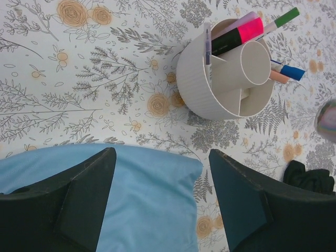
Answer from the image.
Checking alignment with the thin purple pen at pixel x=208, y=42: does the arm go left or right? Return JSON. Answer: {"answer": "right"}
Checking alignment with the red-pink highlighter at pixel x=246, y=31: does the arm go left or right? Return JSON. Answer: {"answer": "right"}
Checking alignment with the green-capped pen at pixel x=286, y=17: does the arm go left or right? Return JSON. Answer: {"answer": "right"}
